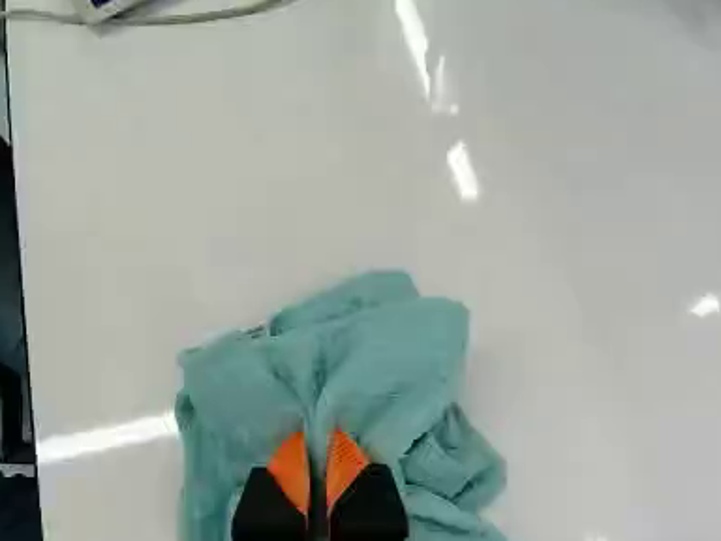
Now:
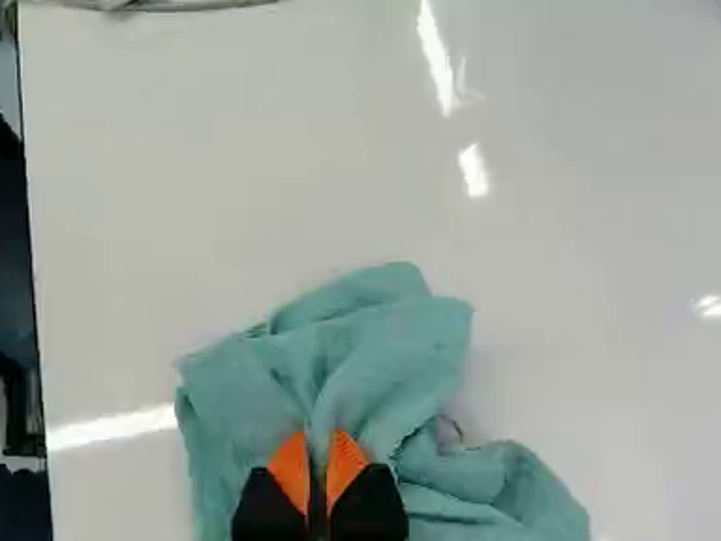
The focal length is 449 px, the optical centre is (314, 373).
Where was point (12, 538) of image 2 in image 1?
[6, 540]
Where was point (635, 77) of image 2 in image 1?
[596, 80]
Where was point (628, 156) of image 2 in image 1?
[589, 155]
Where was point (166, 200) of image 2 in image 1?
[149, 203]
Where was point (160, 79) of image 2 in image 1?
[143, 89]
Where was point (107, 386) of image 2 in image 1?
[94, 381]
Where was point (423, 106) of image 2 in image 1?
[394, 110]
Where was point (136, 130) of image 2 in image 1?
[120, 138]
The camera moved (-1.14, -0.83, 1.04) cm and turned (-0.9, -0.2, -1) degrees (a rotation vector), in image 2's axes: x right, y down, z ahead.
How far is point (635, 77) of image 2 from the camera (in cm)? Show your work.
Same point in image 1: (596, 80)
Lens distortion: small
With the camera's turn undone = (596, 80) rotated by (0.9, 0.2, 1) degrees = (606, 74)
Parallax in x = 606 − 635 = -29 px
Pixels from centre = 606 − 314 = 292 px
Depth = (focal length × move right − pixels from centre × move ahead) / parallax = (449 × (-1.14) − 292 × 1.04) / (-29) = (-511.86 − 303.68) / (-29) = -815.54 / (-29) = 28.1 cm
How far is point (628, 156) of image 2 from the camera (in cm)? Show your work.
Same point in image 1: (589, 155)
Lens distortion: small
With the camera's turn undone = (589, 155) rotated by (0.9, 0.2, 1) degrees = (597, 151)
Parallax in x = 597 − 628 = -31 px
Pixels from centre = 597 − 314 = 283 px
Depth = (focal length × move right − pixels from centre × move ahead) / parallax = (449 × (-1.14) − 283 × 1.04) / (-31) = (-511.86 − 294.32) / (-31) = -806.18 / (-31) = 26.0 cm
